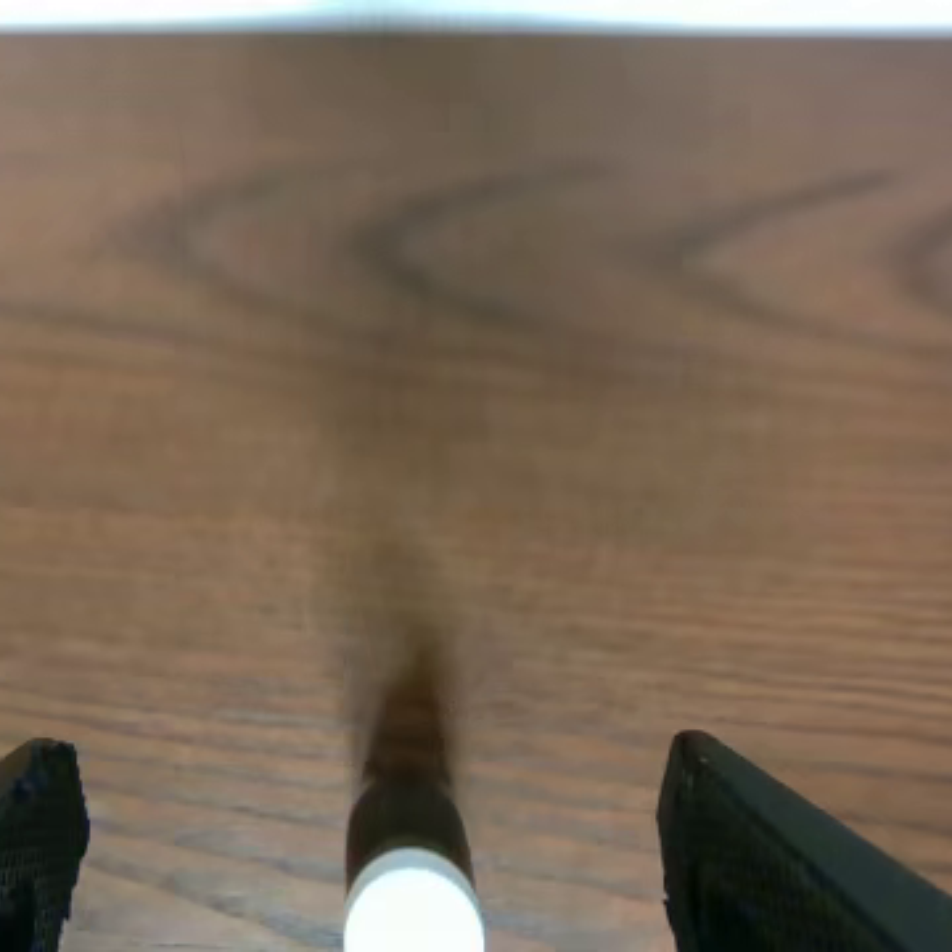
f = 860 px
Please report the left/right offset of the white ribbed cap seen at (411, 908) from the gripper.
right 1.3 centimetres

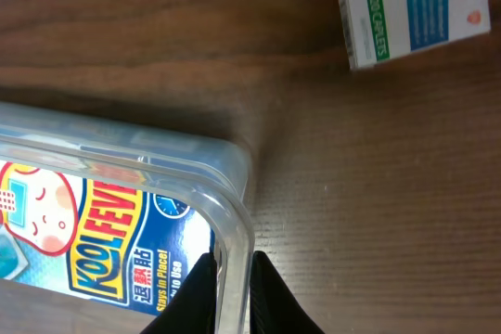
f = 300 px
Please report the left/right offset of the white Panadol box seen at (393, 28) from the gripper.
right 6.5 centimetres

